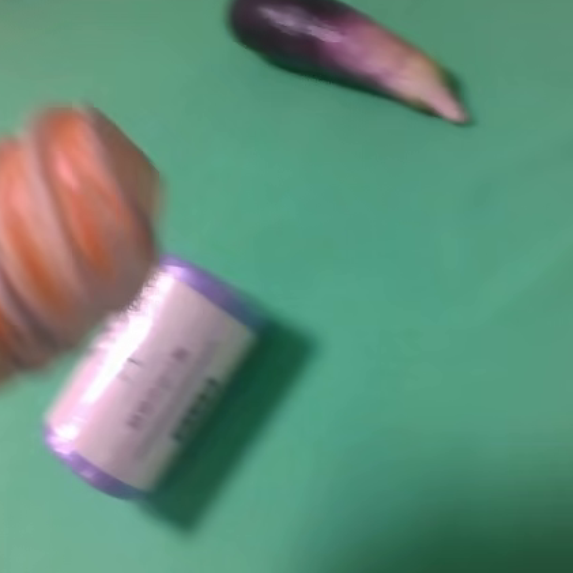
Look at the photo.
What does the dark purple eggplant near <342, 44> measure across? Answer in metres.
0.038

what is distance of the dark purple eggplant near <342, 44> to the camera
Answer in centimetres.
45.4

